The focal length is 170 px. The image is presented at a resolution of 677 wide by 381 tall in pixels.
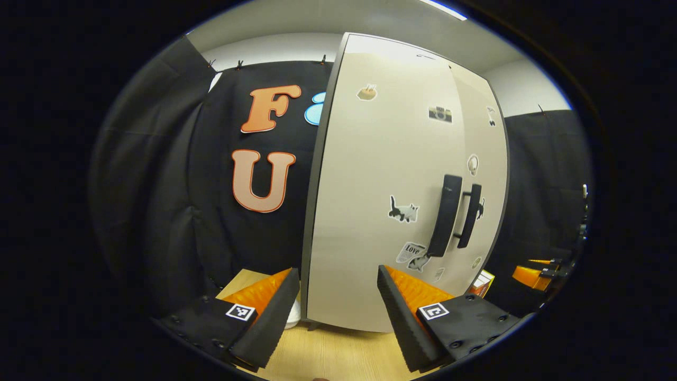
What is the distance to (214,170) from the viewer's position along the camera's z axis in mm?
723

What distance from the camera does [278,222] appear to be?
79.7cm

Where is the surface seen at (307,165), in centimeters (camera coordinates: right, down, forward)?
(-14.3, -14.4, 77.1)

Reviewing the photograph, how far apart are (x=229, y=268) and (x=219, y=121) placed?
999 millimetres

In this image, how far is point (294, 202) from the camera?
2.578 ft

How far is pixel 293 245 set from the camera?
814 millimetres

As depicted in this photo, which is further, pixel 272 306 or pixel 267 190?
pixel 267 190

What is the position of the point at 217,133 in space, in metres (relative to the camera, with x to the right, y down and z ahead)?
(-0.658, -0.367, 0.696)

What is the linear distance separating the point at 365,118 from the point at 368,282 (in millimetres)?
387

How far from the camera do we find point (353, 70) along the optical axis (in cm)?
28.6

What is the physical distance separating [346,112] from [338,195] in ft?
0.605

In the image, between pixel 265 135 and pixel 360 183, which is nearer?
pixel 360 183

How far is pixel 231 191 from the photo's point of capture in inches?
30.21

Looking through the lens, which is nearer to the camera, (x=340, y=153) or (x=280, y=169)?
(x=340, y=153)

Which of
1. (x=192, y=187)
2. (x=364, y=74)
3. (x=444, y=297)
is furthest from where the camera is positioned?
(x=192, y=187)

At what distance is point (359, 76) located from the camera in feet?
0.934

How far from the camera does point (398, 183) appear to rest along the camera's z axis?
11.44 inches

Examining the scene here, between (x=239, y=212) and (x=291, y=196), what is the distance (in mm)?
311

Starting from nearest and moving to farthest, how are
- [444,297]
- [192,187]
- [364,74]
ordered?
[444,297] → [364,74] → [192,187]

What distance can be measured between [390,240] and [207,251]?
0.969 metres

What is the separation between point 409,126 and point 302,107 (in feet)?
2.213

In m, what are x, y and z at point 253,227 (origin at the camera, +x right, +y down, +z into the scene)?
(-0.442, 0.208, 0.795)

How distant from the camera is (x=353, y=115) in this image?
293 millimetres
